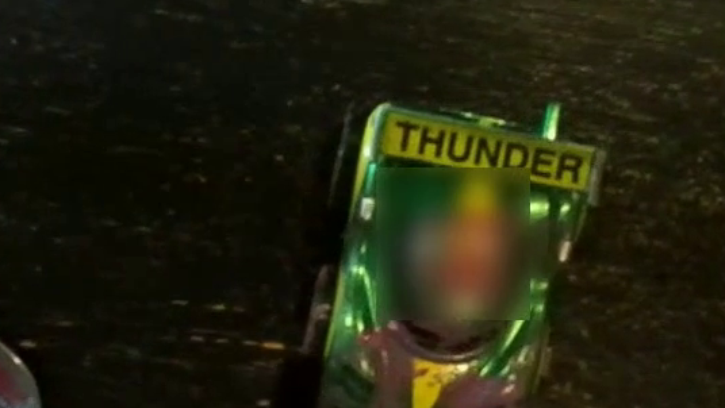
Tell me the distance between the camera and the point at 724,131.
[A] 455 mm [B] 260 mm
[B] 260 mm
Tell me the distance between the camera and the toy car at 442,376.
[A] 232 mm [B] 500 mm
[A] 232 mm
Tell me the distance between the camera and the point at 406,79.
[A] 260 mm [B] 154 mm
[A] 260 mm
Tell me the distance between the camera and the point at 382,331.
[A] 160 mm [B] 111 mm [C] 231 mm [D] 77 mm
[C] 231 mm
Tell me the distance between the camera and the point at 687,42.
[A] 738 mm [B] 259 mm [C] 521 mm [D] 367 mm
[B] 259 mm
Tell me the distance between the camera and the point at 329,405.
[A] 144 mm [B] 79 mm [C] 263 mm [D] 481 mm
[C] 263 mm
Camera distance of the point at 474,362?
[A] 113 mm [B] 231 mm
[B] 231 mm
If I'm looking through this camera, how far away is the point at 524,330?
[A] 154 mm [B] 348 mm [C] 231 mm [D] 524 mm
[C] 231 mm
